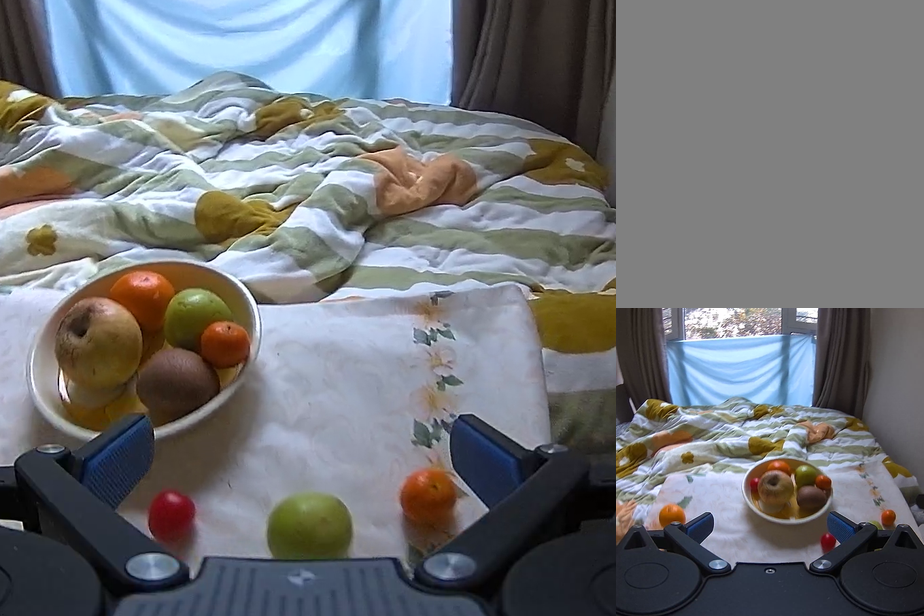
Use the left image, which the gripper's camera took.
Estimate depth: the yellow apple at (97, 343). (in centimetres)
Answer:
34 cm.
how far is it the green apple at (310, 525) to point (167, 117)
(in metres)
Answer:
1.04 m.
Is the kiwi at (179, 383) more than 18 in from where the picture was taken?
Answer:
No.
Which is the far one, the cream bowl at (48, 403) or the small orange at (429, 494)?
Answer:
The cream bowl.
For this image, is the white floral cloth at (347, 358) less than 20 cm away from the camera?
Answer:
No.
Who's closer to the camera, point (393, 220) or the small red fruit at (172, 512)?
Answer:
The small red fruit at (172, 512).
